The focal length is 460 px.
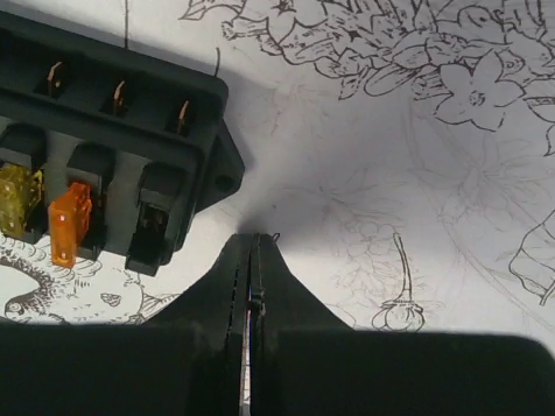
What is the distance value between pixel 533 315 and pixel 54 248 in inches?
6.24

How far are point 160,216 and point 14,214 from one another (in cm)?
3.2

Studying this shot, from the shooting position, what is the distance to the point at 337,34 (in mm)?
104

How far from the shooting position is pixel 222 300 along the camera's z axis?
0.294 feet

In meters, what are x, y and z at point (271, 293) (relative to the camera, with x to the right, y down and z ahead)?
(-0.001, 0.017, 0.094)

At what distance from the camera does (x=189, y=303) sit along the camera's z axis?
0.087 metres

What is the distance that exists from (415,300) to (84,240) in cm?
11.4

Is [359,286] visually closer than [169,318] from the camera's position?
No

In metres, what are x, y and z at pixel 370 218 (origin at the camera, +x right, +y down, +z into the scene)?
(0.028, 0.003, 0.141)

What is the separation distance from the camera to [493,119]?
0.382 ft

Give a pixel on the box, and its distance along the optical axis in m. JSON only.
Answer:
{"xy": [55, 129], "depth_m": 0.095}

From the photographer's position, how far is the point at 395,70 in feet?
0.358

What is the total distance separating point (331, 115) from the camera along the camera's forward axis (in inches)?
4.67

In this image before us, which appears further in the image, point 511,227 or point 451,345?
point 511,227

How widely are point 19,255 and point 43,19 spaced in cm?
9.6

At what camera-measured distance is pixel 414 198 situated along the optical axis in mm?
135

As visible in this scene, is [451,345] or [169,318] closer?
[451,345]

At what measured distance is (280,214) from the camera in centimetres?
14.3
